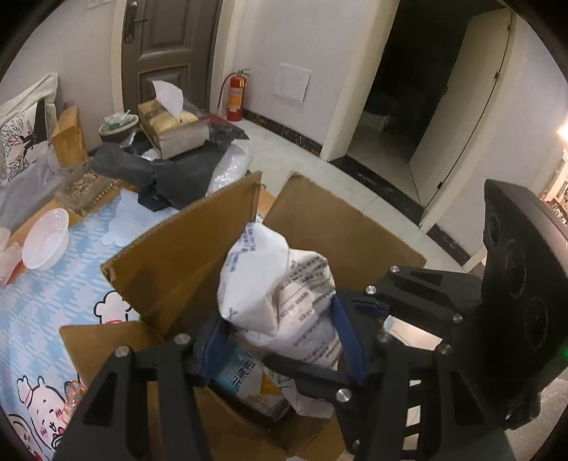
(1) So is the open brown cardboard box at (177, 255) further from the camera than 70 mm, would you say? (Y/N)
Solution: Y
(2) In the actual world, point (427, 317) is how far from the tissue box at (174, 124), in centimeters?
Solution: 39.6 cm
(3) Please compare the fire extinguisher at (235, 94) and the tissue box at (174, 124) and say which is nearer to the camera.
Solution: The tissue box
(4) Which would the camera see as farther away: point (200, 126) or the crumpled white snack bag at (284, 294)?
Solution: Point (200, 126)
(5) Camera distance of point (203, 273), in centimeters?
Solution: 18.2 cm
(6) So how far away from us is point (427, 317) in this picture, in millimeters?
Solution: 101 mm
